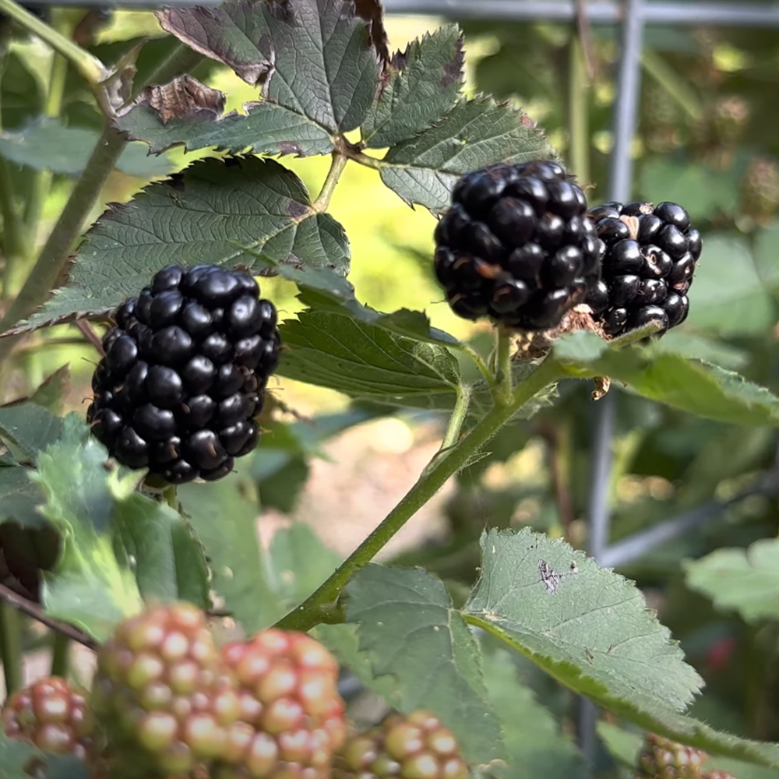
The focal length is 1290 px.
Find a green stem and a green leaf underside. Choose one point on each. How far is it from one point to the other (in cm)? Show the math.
Green stem: pixel (420, 495), depth ≈ 15.6 cm
Green leaf underside: pixel (199, 232), depth ≈ 17.9 cm
Offset in the image plane ≈ 4.6 cm
Depth offset = 17.9 - 15.6 = 2.3 cm
Straight-line distance = √(offset in the image plane² + depth offset²) = √(4.6² + 2.3²) = 5.1 cm
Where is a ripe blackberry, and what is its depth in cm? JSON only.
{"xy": [186, 374], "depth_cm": 15.9}
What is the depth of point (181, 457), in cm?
16.2
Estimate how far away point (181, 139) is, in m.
0.176
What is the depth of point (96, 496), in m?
0.146
